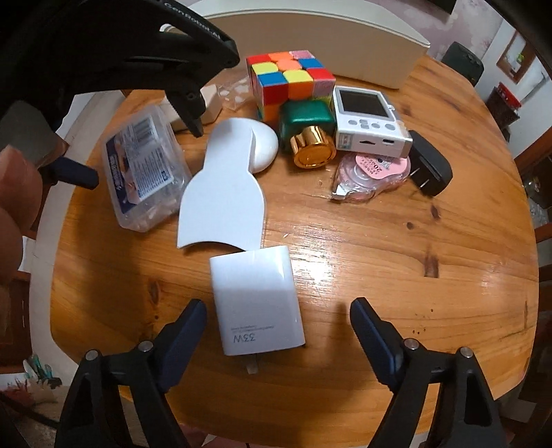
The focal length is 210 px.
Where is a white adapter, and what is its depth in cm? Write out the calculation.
Location: (254, 285)
Opposite edges: (216, 308), (296, 294)
Span in the image = √((296 - 216)² + (308 - 294)²) = 81 px
True span ≈ 4.2 cm
Distance from the camera = focal length × true span / span in the image = 210 × 4.2 / 81 = 10.9 cm
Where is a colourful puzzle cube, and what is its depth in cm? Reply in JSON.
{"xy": [280, 77], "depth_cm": 11.1}
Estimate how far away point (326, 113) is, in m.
0.12
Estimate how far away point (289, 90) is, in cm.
11.5
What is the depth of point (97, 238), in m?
0.14
